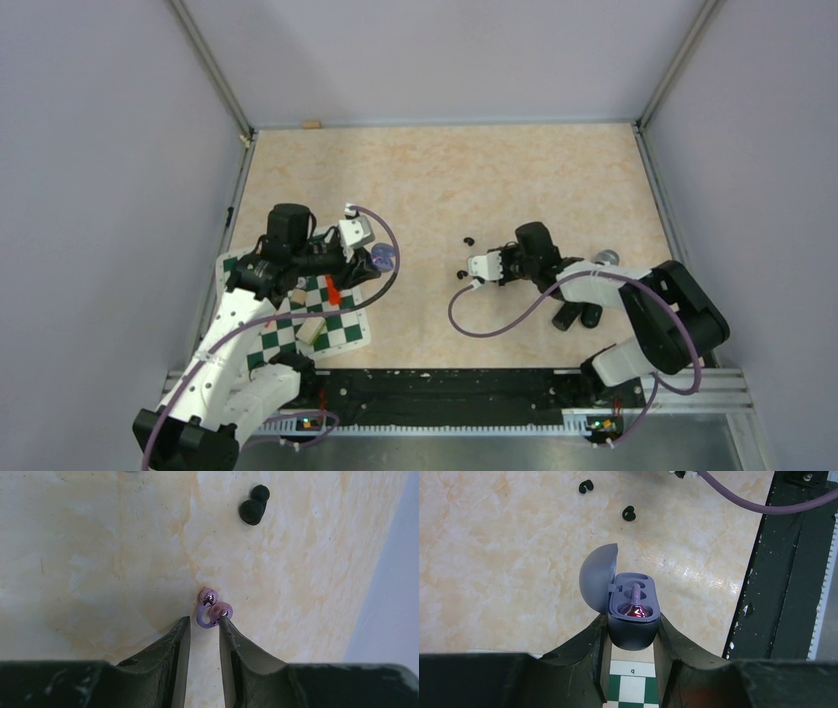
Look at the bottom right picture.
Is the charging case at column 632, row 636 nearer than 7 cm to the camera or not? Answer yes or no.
no
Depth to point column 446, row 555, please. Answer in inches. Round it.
14 in, roughly.
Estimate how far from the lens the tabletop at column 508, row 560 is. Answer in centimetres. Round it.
About 35 cm.
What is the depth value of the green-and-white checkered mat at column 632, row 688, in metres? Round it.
The green-and-white checkered mat at column 632, row 688 sits about 0.32 m away.
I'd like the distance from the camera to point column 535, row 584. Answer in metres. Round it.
Maybe 0.35 m.
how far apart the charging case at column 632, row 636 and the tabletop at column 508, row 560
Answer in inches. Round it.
Around 13 in, point to point.
